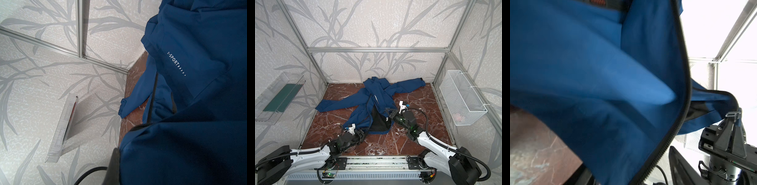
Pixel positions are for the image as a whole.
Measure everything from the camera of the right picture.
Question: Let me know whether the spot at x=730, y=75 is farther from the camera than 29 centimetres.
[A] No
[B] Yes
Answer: [B] Yes

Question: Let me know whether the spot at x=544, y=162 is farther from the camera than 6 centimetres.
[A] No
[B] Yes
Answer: [B] Yes

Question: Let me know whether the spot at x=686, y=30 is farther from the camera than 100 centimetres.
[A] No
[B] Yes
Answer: [A] No

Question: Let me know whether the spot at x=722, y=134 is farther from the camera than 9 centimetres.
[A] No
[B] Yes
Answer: [B] Yes

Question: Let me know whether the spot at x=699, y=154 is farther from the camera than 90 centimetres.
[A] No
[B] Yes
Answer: [A] No

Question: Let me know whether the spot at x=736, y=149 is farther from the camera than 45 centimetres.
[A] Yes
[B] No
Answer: [B] No

